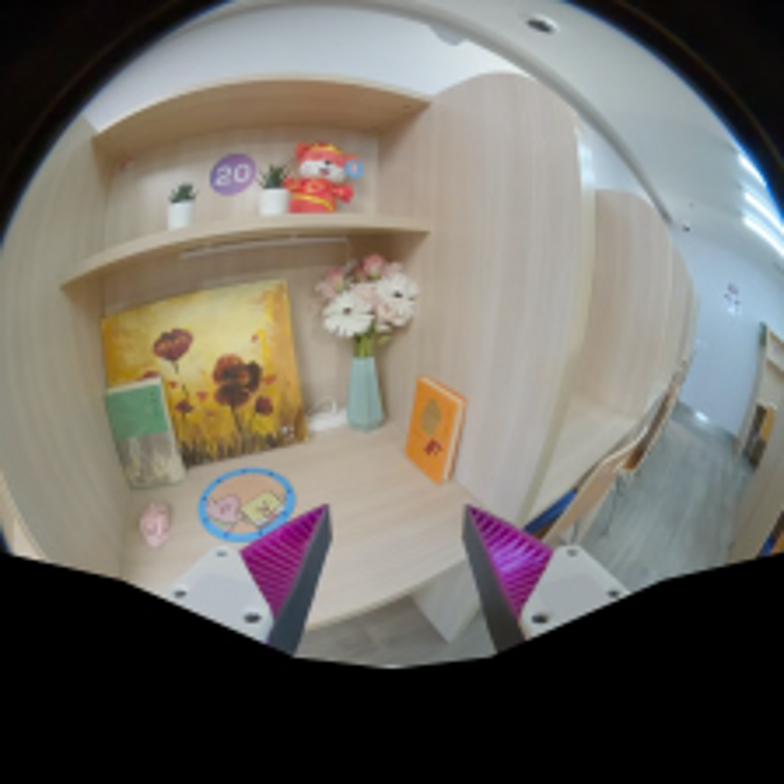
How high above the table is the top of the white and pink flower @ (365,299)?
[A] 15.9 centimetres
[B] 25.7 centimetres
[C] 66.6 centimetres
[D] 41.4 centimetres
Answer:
D
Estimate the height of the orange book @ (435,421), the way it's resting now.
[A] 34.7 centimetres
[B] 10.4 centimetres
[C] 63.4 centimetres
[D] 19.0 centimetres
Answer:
D
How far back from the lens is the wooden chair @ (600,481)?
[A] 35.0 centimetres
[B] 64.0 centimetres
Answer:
B
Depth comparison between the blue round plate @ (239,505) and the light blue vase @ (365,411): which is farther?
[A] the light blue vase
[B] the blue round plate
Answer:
A
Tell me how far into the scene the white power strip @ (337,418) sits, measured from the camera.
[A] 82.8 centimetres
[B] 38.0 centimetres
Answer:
A
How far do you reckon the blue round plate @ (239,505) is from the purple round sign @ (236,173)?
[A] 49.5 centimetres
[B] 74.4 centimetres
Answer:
B
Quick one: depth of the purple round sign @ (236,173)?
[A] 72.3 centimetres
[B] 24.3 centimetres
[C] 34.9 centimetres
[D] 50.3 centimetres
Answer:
D
